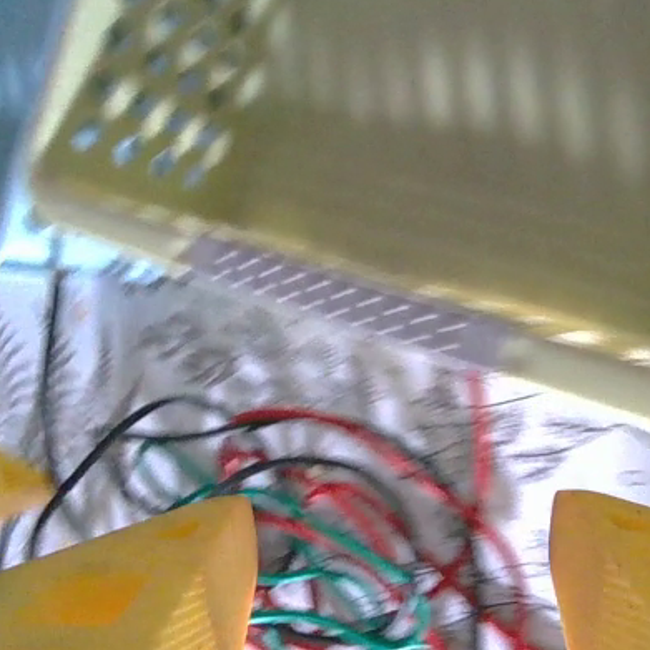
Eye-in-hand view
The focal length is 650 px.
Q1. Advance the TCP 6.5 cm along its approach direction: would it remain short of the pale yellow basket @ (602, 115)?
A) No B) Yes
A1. B

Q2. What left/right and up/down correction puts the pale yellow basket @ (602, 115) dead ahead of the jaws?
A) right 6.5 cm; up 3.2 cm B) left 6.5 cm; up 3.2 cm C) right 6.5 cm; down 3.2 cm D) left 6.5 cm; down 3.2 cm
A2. A

